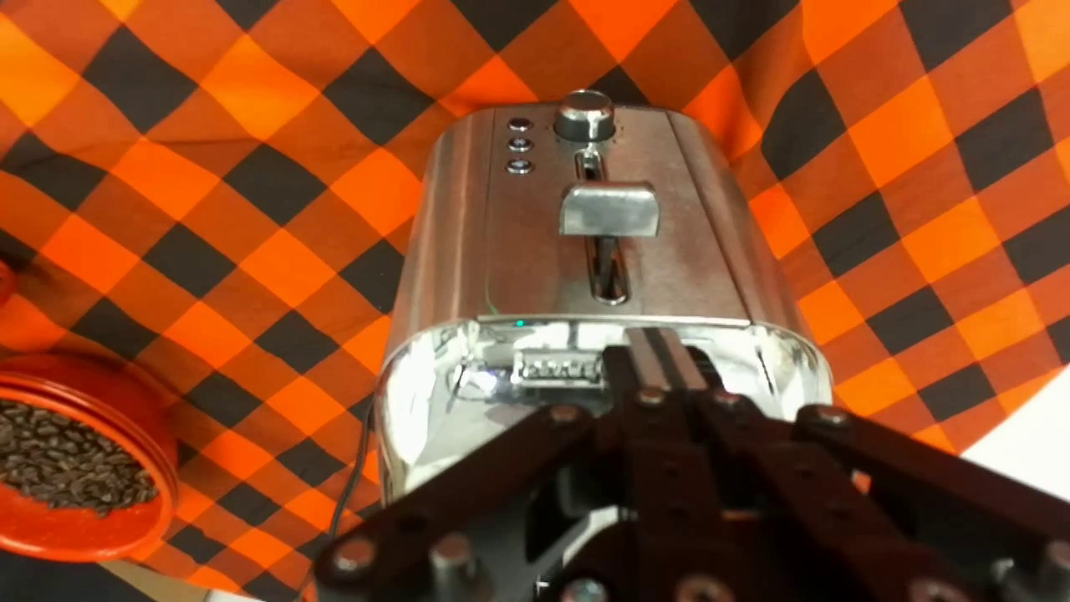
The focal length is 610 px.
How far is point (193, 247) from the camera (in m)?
0.360
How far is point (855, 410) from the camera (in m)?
0.425
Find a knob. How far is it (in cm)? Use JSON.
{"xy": [585, 109], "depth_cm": 25.6}
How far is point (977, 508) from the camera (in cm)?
10.0
